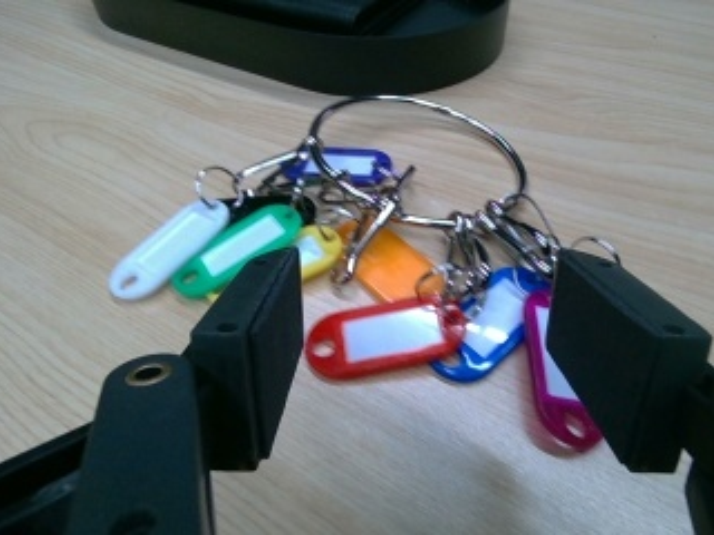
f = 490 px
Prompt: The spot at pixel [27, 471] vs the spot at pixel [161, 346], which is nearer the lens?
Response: the spot at pixel [27, 471]

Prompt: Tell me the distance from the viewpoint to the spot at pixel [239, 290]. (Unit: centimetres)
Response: 8.4 centimetres

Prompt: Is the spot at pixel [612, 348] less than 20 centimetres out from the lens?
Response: yes

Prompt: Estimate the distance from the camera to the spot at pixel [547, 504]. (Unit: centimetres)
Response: 11.2 centimetres

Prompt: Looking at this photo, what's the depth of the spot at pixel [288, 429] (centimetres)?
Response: 13.0 centimetres

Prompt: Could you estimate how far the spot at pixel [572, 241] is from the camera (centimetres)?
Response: 17.0 centimetres

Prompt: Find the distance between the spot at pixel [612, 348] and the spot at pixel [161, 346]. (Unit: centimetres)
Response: 12.5 centimetres

